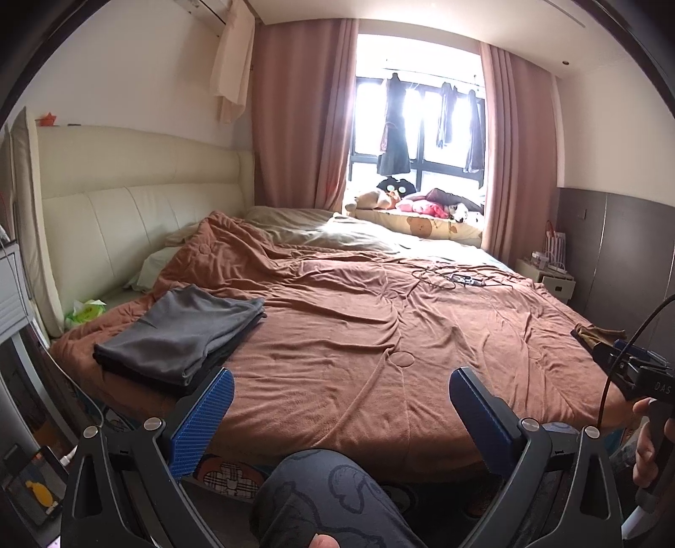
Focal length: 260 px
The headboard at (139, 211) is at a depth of 76.9 cm.
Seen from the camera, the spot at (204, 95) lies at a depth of 114.0 cm.
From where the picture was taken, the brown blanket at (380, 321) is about 68.6 cm away.
